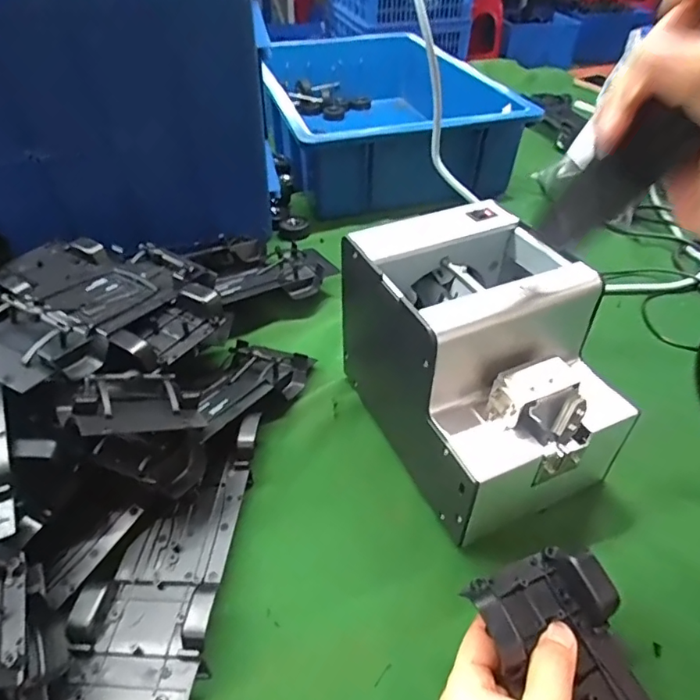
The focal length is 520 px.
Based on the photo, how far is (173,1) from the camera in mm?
405

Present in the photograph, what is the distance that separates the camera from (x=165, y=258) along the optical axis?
1.434 ft

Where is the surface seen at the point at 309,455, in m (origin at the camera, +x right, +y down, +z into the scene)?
(-0.030, 0.079, 0.395)

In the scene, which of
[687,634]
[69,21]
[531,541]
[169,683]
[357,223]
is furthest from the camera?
[357,223]

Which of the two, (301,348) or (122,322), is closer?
(122,322)

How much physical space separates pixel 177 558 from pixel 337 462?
126mm

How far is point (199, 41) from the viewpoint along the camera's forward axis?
43.4cm

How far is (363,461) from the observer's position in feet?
1.297

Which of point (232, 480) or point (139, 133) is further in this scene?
point (139, 133)

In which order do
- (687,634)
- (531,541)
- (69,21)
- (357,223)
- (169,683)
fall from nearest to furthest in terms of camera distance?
1. (169,683)
2. (687,634)
3. (531,541)
4. (69,21)
5. (357,223)

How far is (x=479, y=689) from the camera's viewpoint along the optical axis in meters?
0.254

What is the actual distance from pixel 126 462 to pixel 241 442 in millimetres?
78

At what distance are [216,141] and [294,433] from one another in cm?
29.9

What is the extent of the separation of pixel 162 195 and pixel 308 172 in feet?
0.674

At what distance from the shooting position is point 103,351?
13.75 inches

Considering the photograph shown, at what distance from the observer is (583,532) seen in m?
0.362

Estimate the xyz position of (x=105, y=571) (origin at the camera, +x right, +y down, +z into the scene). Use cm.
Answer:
(-15.1, 13.7, 32.3)

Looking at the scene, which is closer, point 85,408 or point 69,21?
point 85,408

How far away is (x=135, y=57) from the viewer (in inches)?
17.11

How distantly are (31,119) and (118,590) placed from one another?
1.280 ft

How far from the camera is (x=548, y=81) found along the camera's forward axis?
1175 millimetres

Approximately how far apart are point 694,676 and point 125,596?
32.6 cm

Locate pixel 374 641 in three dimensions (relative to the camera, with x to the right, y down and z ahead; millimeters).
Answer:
(14, 171, 307)
